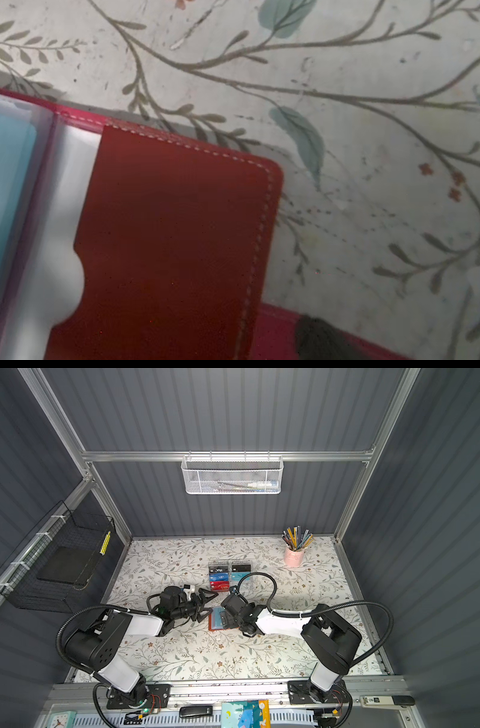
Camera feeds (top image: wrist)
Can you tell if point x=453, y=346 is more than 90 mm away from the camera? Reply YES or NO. YES.
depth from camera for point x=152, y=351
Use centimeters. 12.7 cm.
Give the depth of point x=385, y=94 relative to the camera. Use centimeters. 15.6 cm.
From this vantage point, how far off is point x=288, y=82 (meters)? 0.148 m.
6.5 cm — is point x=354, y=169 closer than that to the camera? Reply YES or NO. NO.
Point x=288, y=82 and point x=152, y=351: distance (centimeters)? 9.2 cm.
